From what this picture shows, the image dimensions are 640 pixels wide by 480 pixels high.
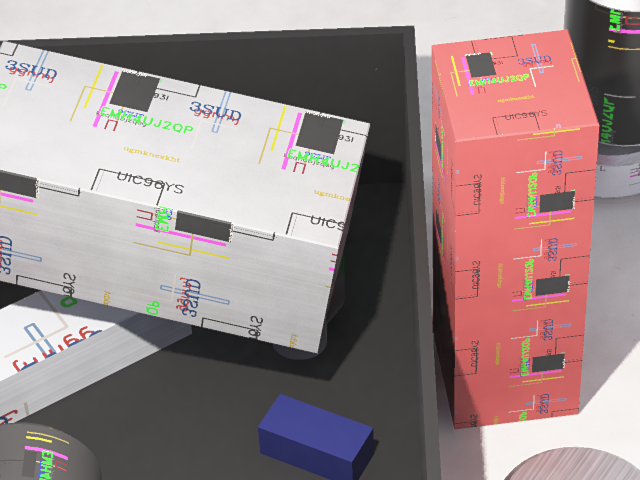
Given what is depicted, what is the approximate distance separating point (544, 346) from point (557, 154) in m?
0.137

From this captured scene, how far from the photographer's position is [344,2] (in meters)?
1.385

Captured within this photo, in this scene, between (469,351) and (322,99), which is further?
(322,99)

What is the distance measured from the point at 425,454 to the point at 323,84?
0.302m

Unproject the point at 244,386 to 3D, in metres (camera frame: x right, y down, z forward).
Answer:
(-0.042, 0.081, 1.149)

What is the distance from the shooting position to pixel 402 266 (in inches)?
47.58

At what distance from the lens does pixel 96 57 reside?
3.890ft

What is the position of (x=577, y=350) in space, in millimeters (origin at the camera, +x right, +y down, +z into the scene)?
(135, 58, 1091)

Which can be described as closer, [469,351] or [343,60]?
[469,351]

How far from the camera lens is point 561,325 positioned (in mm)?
1075

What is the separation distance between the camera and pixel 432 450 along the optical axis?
96.3cm

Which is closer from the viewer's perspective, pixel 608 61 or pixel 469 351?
pixel 469 351

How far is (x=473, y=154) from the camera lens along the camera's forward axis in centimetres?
98.1

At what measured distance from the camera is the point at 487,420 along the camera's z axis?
1.123 m

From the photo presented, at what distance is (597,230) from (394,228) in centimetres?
11.9

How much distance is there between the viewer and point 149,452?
3.673ft

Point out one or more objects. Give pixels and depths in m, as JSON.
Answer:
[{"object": "block", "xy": [316, 440], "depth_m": 1.092}]

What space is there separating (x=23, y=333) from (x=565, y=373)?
0.962ft
